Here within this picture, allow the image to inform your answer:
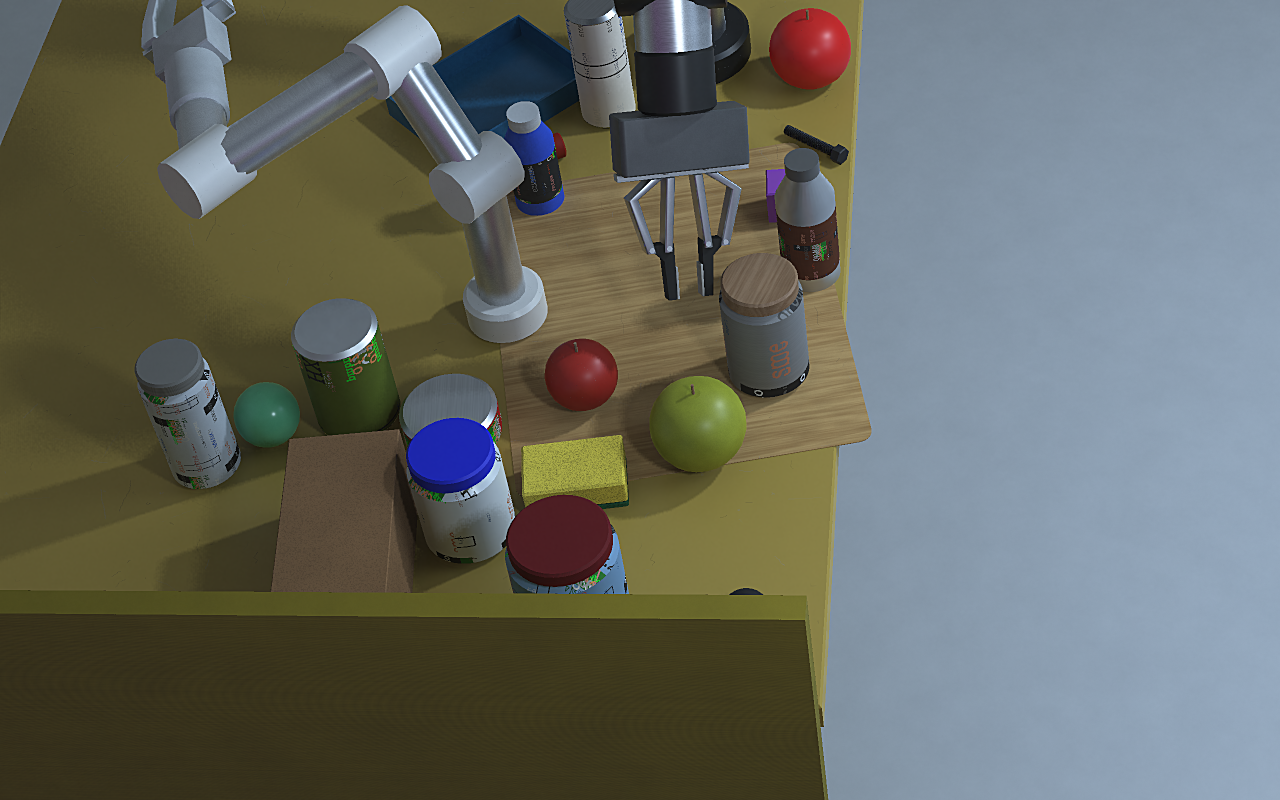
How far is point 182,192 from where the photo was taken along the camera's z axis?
1912 millimetres

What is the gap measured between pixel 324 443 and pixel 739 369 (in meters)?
0.356

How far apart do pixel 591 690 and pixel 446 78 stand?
922mm

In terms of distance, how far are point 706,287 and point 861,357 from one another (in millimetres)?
979

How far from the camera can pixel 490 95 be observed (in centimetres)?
230.6

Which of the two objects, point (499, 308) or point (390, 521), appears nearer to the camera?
point (390, 521)

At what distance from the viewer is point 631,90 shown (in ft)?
7.355

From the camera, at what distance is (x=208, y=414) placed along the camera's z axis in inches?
76.32

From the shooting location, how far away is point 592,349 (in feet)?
6.481

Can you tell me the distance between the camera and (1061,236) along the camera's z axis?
3.005 meters

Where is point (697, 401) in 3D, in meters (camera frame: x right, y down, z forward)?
(0.047, 0.001, 1.897)

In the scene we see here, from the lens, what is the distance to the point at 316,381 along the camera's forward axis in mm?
1959

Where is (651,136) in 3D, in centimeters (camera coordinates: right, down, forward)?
(0.9, -21.5, 189.0)

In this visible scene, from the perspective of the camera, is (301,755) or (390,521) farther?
(390,521)

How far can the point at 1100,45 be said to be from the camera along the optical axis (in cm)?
325.2

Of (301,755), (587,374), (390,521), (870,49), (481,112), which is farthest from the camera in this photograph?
(870,49)

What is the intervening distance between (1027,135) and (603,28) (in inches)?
44.40
